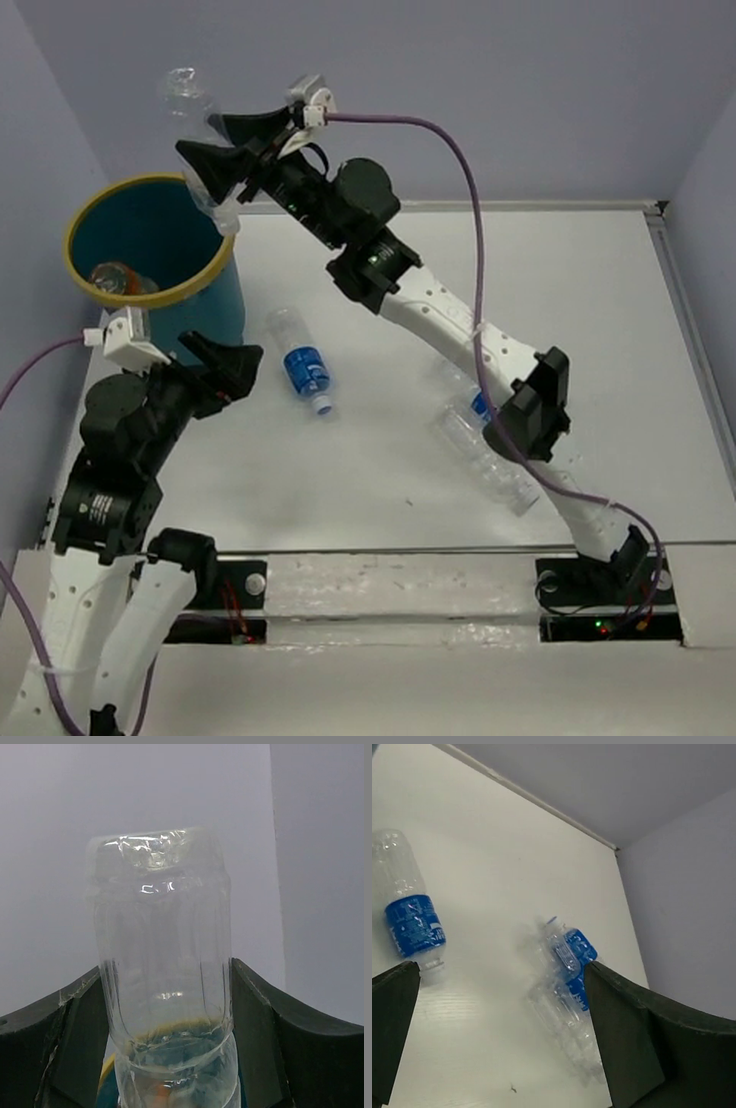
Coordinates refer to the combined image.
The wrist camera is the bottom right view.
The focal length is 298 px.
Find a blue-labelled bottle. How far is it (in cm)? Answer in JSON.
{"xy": [409, 914], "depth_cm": 36.7}
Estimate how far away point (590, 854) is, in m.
0.85
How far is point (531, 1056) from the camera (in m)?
0.49
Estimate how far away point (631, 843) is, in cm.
101.1
